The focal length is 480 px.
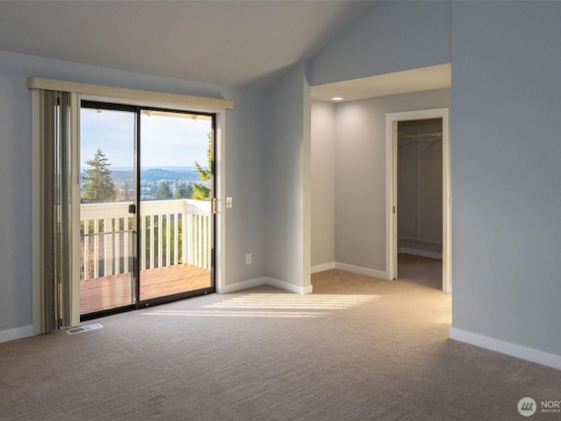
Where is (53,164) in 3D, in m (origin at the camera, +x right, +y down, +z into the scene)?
(-1.91, -0.39, 4.09)

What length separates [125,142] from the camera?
4.71m

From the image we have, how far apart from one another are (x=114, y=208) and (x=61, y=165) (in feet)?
2.32

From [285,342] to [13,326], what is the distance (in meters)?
2.24

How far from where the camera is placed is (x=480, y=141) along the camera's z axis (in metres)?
3.75

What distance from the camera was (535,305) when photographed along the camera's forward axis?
3.47 meters

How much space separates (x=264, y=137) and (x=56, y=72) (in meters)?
2.40

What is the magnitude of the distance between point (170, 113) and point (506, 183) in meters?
3.32

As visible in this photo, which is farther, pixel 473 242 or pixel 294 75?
pixel 294 75

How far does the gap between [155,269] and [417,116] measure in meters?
3.54

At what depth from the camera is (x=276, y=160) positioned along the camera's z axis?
5659 millimetres

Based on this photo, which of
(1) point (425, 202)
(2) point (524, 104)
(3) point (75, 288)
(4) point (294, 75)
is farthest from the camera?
(1) point (425, 202)

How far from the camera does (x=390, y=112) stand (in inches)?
236

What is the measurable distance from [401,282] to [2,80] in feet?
15.4

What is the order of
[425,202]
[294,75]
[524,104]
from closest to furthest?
[524,104], [294,75], [425,202]

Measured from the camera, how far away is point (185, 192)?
5.42 meters

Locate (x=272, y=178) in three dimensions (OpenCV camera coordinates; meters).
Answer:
(-0.10, -0.38, 5.72)

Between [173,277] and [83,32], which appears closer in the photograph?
[83,32]

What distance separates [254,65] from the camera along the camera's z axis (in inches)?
199

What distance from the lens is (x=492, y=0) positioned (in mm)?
3600

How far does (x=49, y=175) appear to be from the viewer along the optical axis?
4.07 meters

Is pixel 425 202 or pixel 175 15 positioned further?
pixel 425 202

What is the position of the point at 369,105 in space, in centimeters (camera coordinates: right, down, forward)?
(117, -138, 624)
